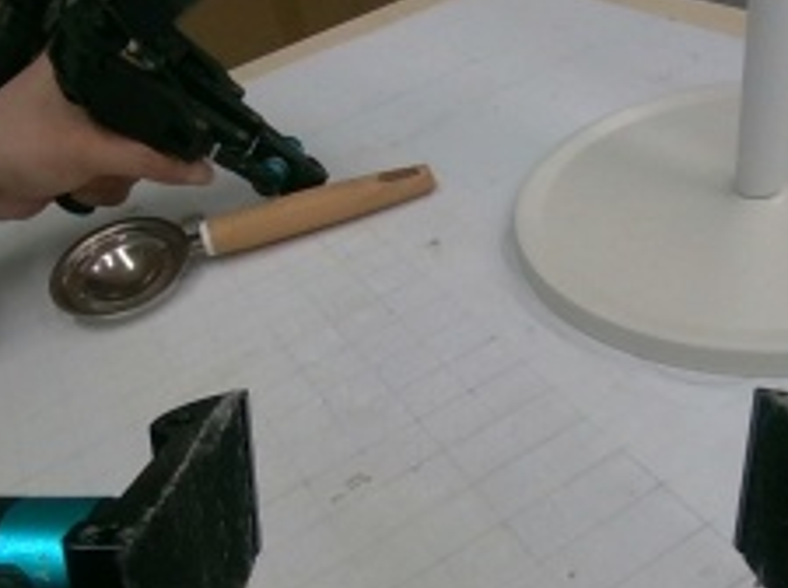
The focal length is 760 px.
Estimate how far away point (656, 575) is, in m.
0.220
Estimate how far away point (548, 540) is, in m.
0.236
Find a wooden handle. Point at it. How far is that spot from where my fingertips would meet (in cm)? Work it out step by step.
Where the fingertips would meet: pixel (481, 455), depth ≈ 11.2 cm
Wooden handle: pixel (320, 208), depth ≈ 38.6 cm
Forward = object depth - fingertip depth = 38.6 - 11.2 = 27.4 cm
Right of the fingertips ≈ -6.0 cm
Down from the fingertips ≈ -10.9 cm
Straight-line distance = sqrt(forward^2 + right^2 + down^2) = sqrt(27.4^2 + (-6.0)^2 + (-10.9)^2) = 30.1 cm
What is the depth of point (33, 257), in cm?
44.7
